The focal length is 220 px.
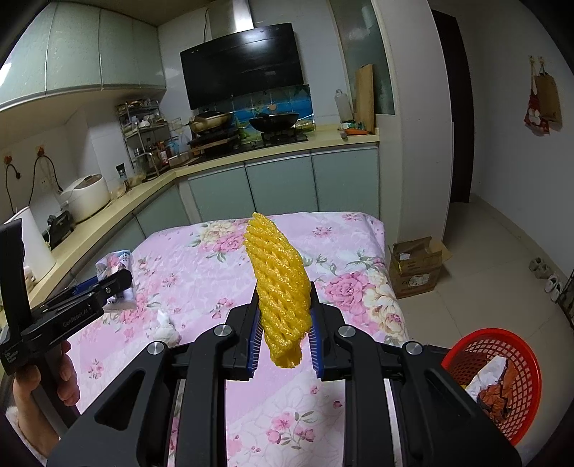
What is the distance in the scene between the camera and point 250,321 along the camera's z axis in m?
0.09

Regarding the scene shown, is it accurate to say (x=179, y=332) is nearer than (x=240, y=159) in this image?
Yes

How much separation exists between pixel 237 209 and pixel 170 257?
0.82 meters

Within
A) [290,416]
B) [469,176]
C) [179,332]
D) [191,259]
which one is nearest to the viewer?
[290,416]

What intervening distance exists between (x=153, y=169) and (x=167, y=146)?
28.1 cm

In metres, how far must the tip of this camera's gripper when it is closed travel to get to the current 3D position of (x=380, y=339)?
0.18

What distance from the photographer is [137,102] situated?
1.07m

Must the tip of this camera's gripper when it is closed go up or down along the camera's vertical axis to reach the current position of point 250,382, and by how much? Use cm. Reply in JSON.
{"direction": "down", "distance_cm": 14.0}

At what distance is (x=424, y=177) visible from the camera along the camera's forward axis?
0.87 meters

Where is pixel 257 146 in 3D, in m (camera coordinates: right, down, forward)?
(-0.162, -0.518, 1.202)

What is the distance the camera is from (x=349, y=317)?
274mm

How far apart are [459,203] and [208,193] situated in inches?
90.82

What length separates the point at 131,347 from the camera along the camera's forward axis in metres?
0.27

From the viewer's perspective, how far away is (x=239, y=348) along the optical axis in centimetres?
7.1

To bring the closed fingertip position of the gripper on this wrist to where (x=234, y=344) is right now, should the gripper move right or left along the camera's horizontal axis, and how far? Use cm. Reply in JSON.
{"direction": "left", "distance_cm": 2.0}

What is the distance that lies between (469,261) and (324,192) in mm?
1113

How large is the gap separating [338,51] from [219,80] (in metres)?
0.91

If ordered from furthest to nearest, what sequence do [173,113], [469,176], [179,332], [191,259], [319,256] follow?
[469,176] → [173,113] → [191,259] → [319,256] → [179,332]

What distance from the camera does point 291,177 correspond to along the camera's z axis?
1175mm

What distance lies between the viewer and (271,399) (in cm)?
19.9

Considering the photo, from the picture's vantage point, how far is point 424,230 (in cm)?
101.5

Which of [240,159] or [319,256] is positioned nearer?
[319,256]

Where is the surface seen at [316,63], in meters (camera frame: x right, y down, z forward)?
(0.229, -1.263, 1.241)

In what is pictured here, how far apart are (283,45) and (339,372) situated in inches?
66.88

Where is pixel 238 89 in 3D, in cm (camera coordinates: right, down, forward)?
(-32.8, -102.8, 128.4)

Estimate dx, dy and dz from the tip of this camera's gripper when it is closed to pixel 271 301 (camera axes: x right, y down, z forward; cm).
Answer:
(-0.7, -0.7, -3.0)

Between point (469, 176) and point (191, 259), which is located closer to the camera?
point (191, 259)
